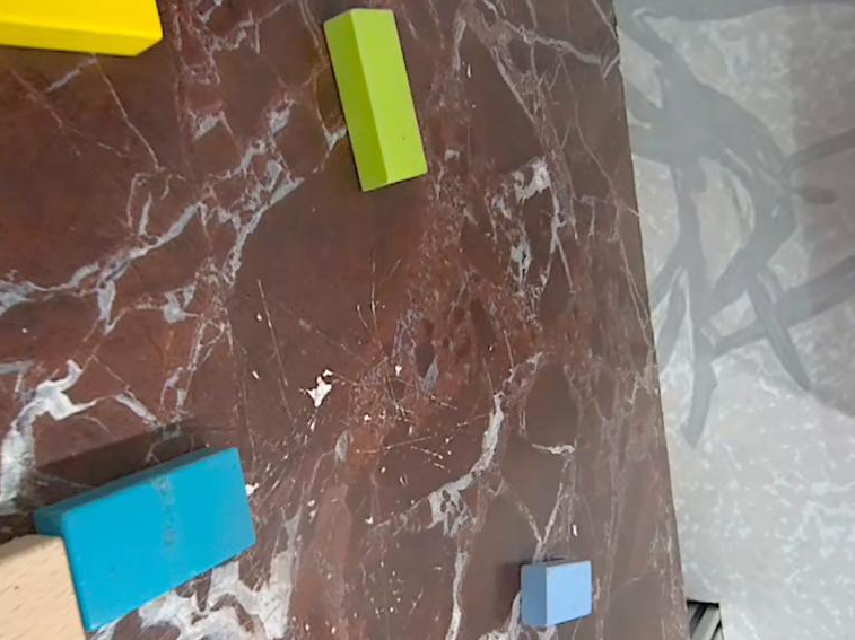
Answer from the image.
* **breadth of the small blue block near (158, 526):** 3.1 centimeters
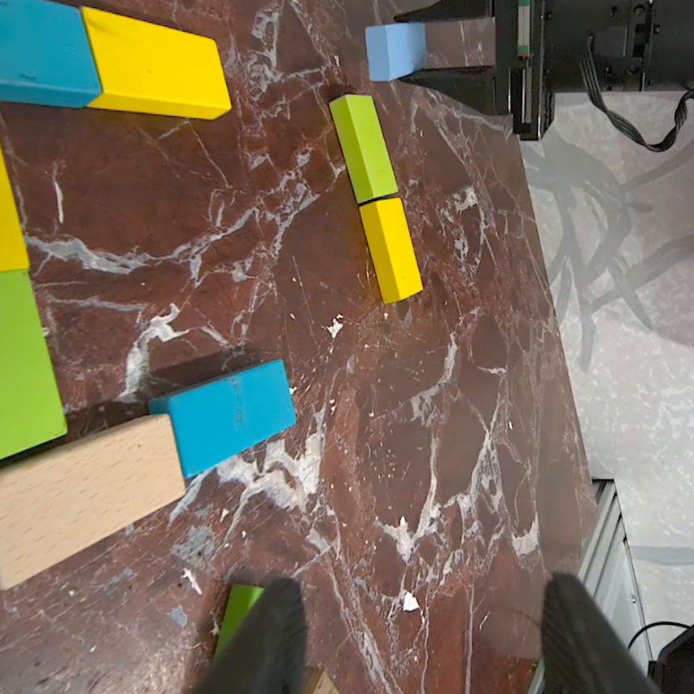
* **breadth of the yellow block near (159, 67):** 3.5 centimeters
